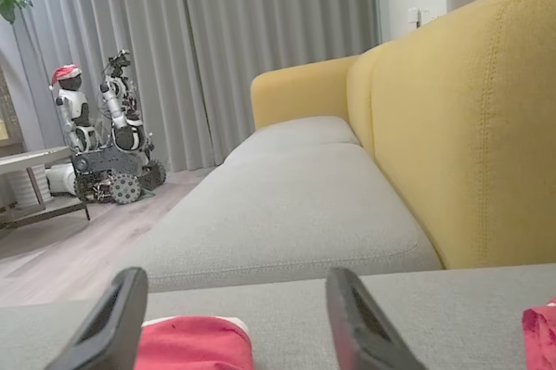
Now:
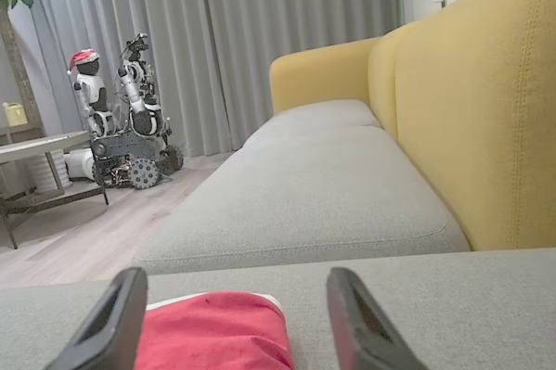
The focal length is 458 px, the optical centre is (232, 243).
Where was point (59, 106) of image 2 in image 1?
[41, 121]
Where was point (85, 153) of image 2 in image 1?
[67, 168]
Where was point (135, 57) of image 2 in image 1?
[118, 73]
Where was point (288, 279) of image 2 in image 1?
[259, 300]
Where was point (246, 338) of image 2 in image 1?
[209, 364]
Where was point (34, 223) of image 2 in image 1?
[14, 240]
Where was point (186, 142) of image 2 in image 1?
[168, 157]
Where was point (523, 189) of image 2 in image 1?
[489, 208]
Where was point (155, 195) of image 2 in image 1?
[137, 210]
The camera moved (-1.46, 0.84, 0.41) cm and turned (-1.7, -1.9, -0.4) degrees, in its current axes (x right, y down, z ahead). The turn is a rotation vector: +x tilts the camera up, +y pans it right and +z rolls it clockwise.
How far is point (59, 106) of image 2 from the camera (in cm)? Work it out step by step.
Match in image 1: (41, 121)
Lens distortion: small
With the camera's turn undone = (41, 121) rotated by (1.7, 1.9, 0.4) degrees = (58, 107)
Shift in x = 58 − 59 = -1 px, too small to triangulate
Depth by eye ≈ 413.9 cm
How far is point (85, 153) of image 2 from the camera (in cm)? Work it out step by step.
Match in image 1: (67, 168)
Lens distortion: small
With the camera's turn undone = (67, 168) rotated by (1.7, 1.9, 0.4) degrees = (84, 154)
Shift in x = 84 − 85 = -1 px, too small to triangulate
Depth by eye ≈ 355.7 cm
